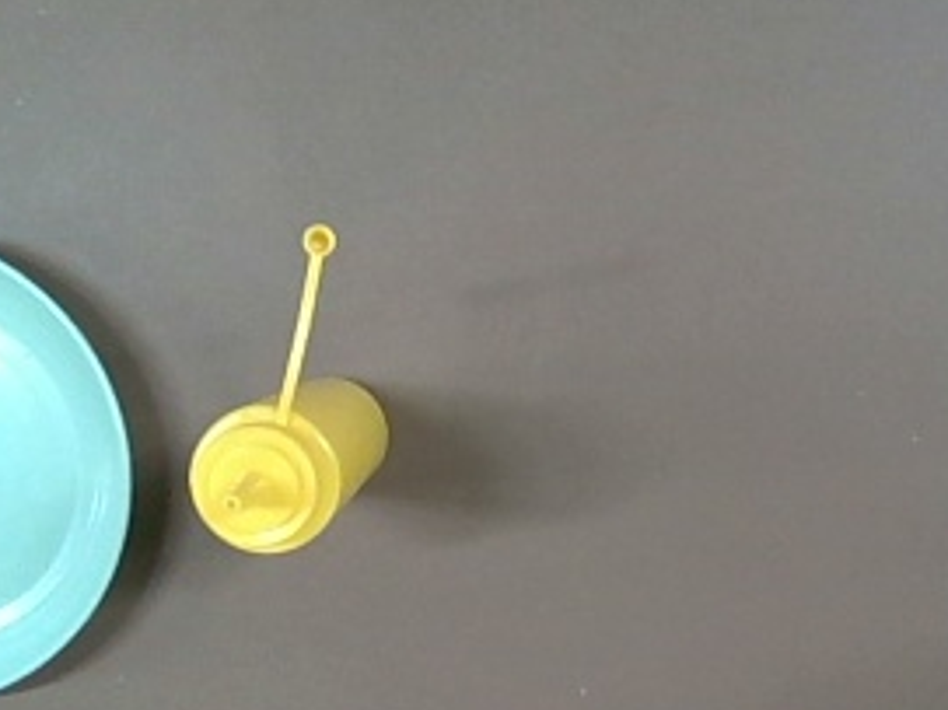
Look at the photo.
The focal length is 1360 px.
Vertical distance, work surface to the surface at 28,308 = 2.0 centimeters.
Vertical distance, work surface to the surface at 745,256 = 0.0 centimeters.
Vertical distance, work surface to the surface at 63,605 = 2.0 centimeters.
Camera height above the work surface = 56.5 centimeters.
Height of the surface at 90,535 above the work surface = 1.7 centimeters.
